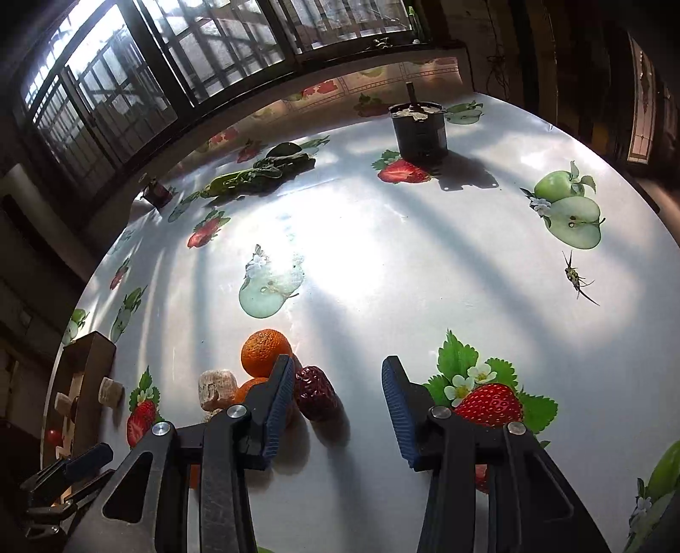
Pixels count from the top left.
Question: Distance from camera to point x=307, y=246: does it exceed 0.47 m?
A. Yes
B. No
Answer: B

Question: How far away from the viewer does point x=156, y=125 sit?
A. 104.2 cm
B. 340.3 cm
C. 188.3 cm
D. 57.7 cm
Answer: A

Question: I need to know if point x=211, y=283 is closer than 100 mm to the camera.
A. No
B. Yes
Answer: A

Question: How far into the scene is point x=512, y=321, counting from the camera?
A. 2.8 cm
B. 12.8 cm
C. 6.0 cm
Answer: B

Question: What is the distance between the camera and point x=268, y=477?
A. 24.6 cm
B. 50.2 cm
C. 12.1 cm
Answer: C

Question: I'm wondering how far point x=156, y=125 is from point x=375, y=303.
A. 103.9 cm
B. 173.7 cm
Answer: B

